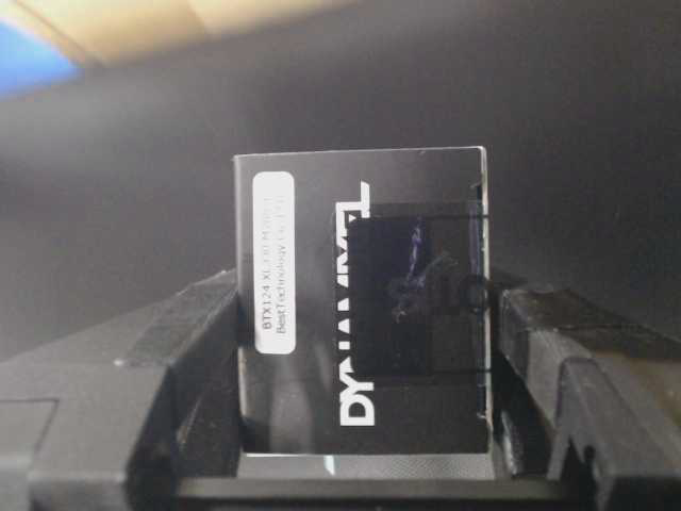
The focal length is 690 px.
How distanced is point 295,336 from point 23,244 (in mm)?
170

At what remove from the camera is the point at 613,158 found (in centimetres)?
22.4

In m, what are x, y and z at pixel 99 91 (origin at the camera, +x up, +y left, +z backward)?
(0.066, 0.089, -0.260)

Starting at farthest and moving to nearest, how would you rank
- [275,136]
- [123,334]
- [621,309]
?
[275,136]
[621,309]
[123,334]

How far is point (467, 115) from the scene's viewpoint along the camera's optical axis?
0.779 ft

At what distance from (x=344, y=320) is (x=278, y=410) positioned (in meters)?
0.022

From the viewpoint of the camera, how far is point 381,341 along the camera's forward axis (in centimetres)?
13.2

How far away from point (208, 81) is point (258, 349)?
0.489 ft

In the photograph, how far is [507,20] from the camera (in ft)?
0.784

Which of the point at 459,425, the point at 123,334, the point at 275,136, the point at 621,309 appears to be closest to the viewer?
the point at 123,334

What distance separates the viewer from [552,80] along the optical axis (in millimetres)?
233

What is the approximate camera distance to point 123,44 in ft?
0.813

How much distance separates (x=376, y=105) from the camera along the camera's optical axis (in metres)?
0.244

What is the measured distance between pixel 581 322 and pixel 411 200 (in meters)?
0.040

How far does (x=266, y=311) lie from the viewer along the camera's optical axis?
0.135 meters

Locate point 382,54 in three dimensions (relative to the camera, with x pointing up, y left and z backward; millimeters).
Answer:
(75, -16, -245)

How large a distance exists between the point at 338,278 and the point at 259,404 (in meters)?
0.029

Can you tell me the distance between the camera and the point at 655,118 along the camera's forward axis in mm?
224

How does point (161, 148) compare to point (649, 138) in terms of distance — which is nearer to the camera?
point (649, 138)

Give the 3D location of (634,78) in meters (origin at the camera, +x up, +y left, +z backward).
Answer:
(0.062, -0.098, -0.227)

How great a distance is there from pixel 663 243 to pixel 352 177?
131 millimetres

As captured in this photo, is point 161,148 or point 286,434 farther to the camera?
point 161,148

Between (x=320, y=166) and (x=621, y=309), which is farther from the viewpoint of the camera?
(x=621, y=309)
